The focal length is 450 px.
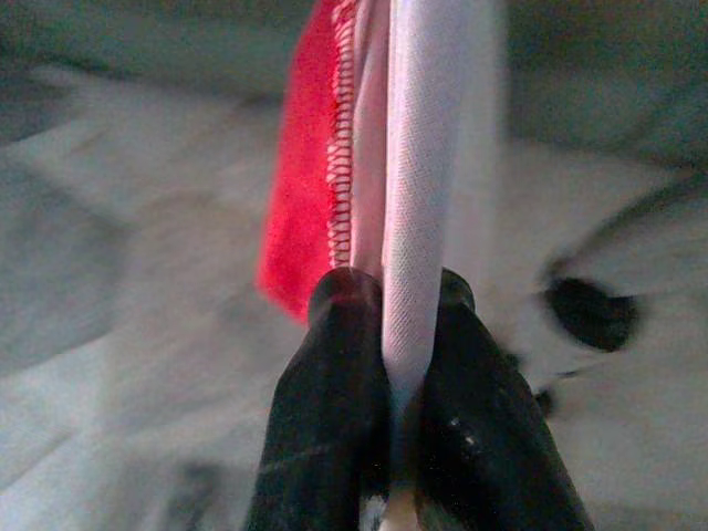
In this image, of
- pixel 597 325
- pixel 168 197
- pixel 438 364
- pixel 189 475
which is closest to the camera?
pixel 438 364

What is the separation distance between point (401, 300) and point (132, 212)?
2.736 feet

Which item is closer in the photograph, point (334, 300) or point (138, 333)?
point (334, 300)

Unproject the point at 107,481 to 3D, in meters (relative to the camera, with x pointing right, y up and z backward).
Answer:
(-0.327, -0.275, -0.570)

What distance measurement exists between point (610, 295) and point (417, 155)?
36.5 cm

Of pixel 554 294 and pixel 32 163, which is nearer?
pixel 554 294

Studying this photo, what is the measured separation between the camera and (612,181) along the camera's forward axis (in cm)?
87.8

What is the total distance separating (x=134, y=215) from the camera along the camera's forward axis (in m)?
0.779

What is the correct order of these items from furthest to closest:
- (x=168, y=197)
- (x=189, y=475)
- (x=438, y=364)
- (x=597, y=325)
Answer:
(x=168, y=197), (x=189, y=475), (x=597, y=325), (x=438, y=364)

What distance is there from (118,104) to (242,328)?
54.1 cm

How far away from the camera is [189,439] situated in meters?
0.595

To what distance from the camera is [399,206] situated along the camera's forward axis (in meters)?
0.061

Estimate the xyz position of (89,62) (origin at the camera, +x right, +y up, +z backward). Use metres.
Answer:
(-0.498, 0.381, -0.804)

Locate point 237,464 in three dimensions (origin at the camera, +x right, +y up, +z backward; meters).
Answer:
(-0.163, -0.258, -0.587)

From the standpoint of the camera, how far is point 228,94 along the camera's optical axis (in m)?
0.874

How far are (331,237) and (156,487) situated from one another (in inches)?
23.82

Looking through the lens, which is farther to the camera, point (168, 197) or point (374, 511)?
point (168, 197)

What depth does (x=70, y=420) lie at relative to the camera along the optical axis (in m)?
0.596

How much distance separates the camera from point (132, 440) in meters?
0.590

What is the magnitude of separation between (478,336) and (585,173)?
944 millimetres

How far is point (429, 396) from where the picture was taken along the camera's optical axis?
2.38 inches

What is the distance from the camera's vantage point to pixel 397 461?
66mm
